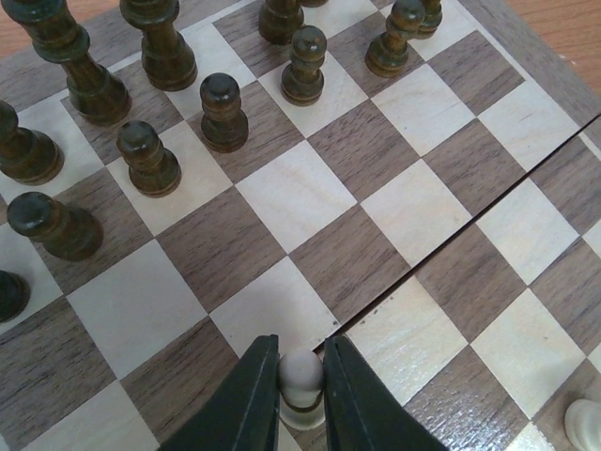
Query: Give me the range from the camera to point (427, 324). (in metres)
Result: About 0.118 metres.
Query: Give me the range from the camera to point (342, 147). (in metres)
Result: About 0.131 metres.
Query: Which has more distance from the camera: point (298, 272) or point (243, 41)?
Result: Point (243, 41).
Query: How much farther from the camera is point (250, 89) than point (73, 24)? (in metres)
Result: About 0.041 metres.
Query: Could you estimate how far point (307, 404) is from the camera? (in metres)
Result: About 0.088 metres.
